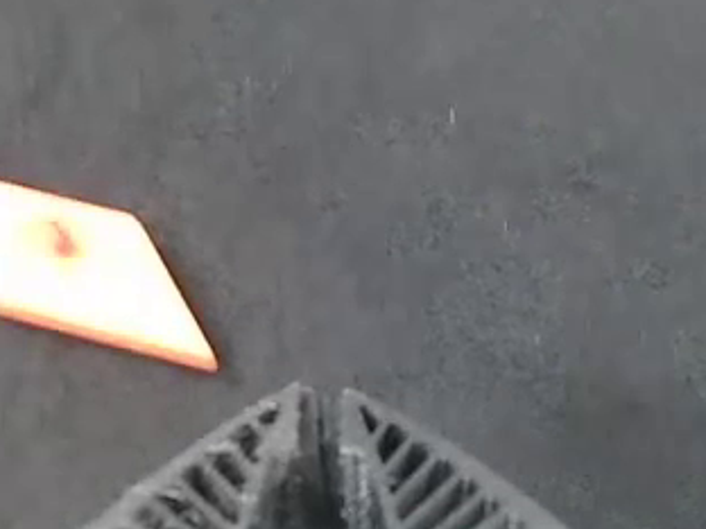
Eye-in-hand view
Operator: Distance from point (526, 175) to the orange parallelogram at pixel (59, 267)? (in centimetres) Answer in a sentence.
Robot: The direct distance between the orange parallelogram at pixel (59, 267) and point (526, 175) works out to 10.3 cm.
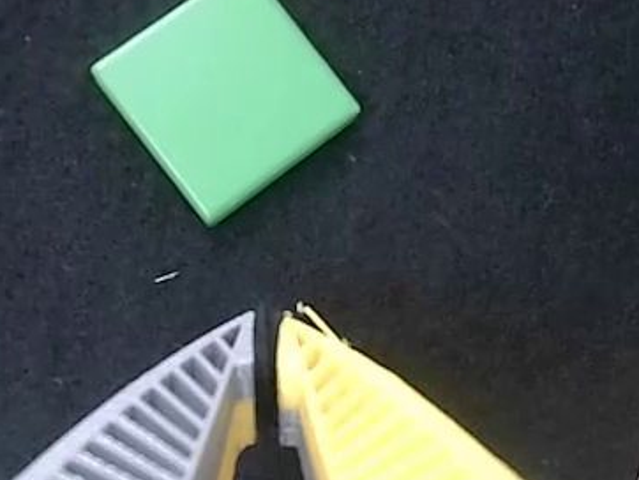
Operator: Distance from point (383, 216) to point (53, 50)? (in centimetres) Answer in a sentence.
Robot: The direct distance between point (53, 50) and point (383, 216) works out to 6.9 cm.
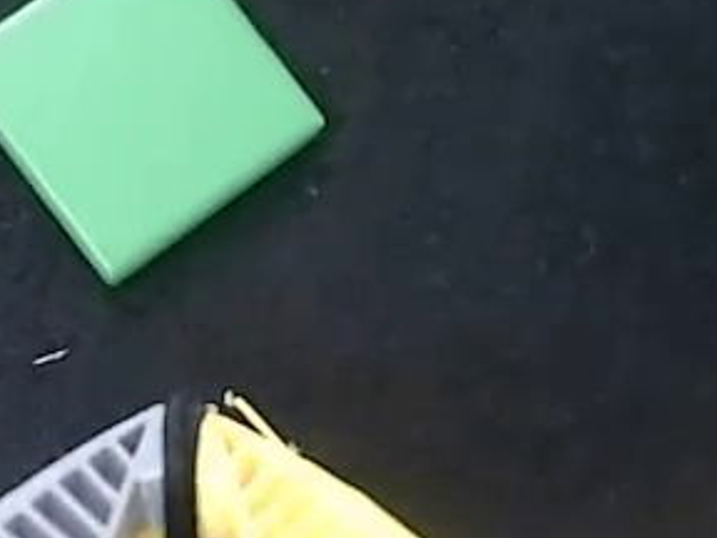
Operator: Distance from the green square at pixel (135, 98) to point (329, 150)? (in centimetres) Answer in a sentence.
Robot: The direct distance between point (329, 150) and the green square at pixel (135, 98) works out to 2.8 cm.
